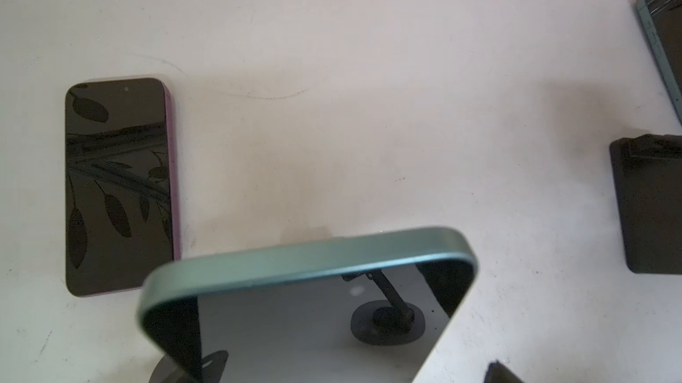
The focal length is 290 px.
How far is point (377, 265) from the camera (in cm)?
5.6
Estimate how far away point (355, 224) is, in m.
0.232
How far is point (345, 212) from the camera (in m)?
0.233
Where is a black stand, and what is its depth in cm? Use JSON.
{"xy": [665, 247], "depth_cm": 25.3}
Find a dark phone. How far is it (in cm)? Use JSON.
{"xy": [120, 157], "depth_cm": 21.5}
